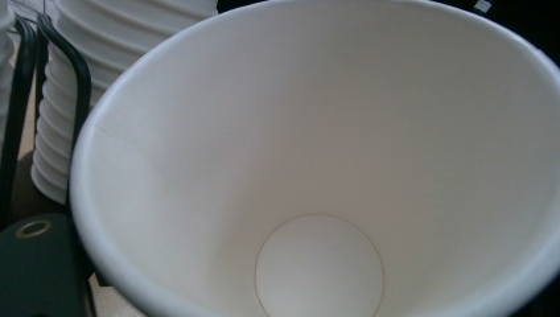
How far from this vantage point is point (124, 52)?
6.11 inches

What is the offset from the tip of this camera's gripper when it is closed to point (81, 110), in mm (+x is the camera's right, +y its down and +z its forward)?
(-121, -29, 47)

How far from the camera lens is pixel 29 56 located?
0.13 meters

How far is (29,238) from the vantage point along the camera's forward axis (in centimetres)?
6.2

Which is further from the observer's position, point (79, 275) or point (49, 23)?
point (49, 23)

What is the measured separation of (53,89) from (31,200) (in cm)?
8.6

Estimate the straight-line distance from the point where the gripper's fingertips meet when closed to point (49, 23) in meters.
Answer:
0.16

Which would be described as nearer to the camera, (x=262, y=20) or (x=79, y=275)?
(x=79, y=275)

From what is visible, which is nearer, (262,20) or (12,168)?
(262,20)

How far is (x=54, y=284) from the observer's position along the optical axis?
2.01 inches

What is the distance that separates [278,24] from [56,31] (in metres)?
0.13

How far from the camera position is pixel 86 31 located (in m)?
0.15

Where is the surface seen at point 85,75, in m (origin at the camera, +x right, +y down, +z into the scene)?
(-0.104, -0.044, 0.151)

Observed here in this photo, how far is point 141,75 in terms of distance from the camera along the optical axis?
8.8 cm

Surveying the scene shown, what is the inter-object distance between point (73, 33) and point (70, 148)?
0.229 feet

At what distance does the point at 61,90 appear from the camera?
16.3 centimetres

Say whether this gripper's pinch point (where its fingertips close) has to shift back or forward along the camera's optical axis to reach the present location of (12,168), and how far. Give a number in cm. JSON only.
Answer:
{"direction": "forward", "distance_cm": 4.0}

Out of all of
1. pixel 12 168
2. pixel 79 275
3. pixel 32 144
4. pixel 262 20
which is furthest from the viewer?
pixel 32 144

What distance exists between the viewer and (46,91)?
0.566 ft

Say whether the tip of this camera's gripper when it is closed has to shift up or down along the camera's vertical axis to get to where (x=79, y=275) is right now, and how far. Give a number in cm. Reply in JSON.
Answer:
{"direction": "down", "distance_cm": 2.0}

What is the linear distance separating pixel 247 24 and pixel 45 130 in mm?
164

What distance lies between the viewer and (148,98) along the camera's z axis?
0.09 metres

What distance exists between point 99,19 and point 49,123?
0.258 feet

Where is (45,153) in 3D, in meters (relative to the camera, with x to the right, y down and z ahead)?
(-0.156, -0.003, 0.189)

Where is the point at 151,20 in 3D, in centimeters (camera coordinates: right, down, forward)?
(-6.8, -7.3, 15.1)

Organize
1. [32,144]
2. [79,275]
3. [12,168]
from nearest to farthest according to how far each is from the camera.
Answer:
[79,275]
[12,168]
[32,144]
